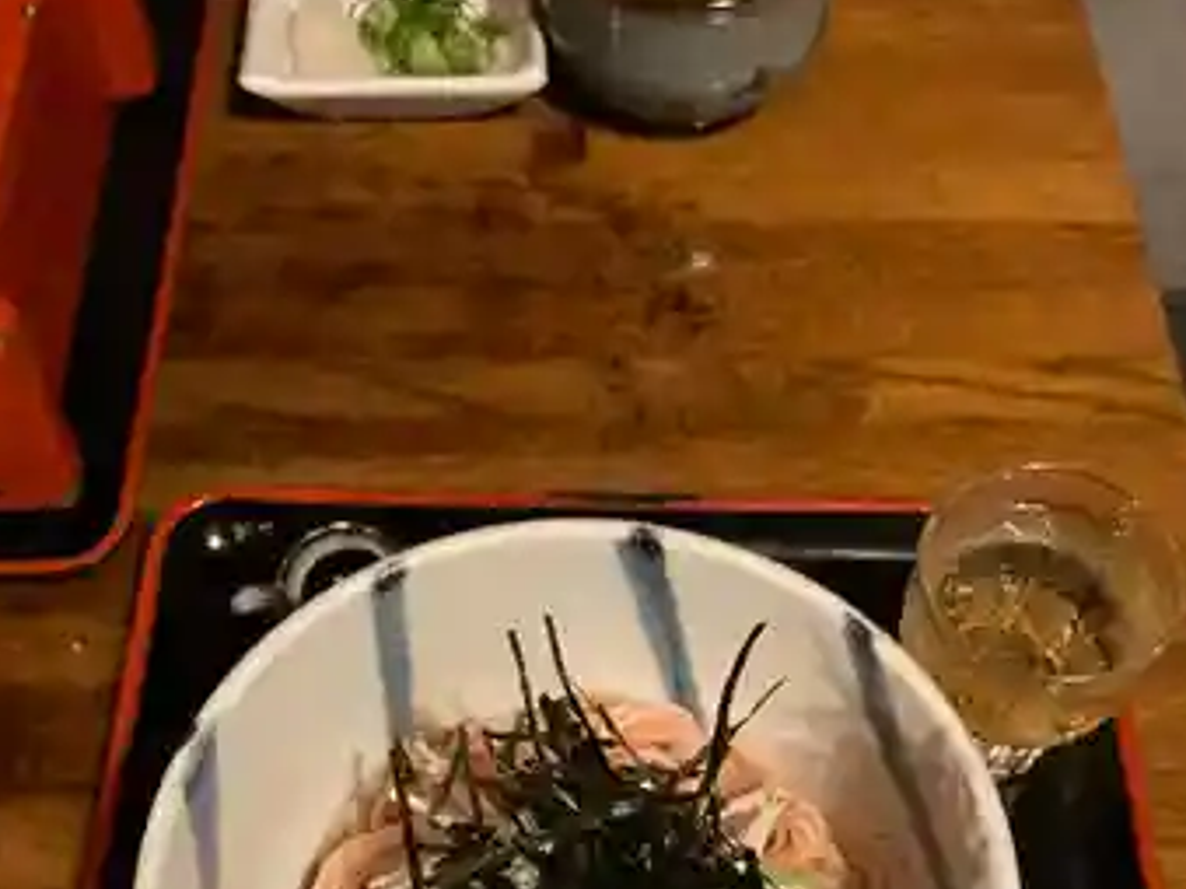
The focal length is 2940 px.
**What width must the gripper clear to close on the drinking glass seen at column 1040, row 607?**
Around 0.066 m, I'd say.

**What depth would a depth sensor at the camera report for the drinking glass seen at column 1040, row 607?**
0.762 m.

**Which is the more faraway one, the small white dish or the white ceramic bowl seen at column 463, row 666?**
The small white dish is the farther one.

